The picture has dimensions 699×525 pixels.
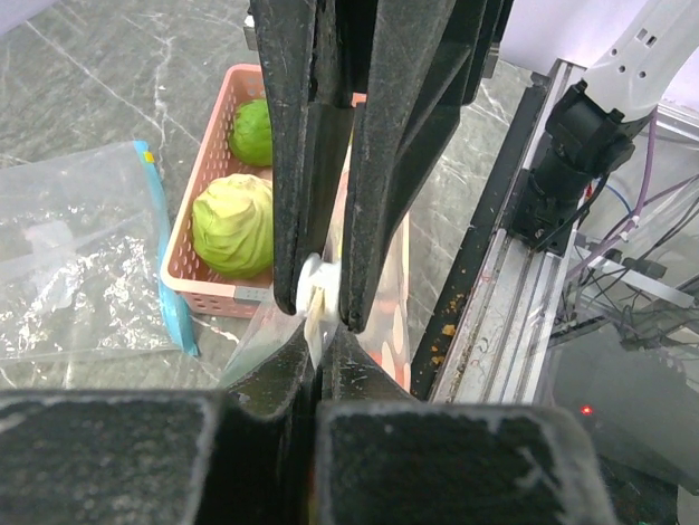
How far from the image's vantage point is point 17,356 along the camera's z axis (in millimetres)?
392

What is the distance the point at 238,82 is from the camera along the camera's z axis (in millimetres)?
502

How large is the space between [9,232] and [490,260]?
0.524 m

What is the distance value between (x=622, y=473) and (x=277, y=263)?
91.9 centimetres

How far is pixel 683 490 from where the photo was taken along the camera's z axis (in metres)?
0.770

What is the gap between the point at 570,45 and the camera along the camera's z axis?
0.694m

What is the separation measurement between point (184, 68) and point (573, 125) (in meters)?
0.512

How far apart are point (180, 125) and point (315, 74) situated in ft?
1.753

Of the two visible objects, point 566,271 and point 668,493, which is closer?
point 566,271

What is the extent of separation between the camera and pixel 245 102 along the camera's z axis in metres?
0.511

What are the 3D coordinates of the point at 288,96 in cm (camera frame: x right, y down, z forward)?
(-1.2, -3.3, 8.7)

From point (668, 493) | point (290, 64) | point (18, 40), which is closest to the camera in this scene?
point (290, 64)

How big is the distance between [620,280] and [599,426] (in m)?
0.341

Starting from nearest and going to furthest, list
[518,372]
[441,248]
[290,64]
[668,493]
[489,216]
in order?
[290,64] → [518,372] → [441,248] → [489,216] → [668,493]

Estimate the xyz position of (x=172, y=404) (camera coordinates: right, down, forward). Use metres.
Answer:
(-0.014, 0.011, 0.034)

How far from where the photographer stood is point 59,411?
3.3 cm

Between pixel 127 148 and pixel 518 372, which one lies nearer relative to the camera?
pixel 518 372

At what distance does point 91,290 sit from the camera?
1.416 feet

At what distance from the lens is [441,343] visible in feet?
1.502

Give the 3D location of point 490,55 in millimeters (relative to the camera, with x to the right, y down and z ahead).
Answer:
(41, -61, 128)

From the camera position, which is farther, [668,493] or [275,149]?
[668,493]

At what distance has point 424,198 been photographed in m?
0.537

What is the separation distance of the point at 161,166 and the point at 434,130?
474 millimetres
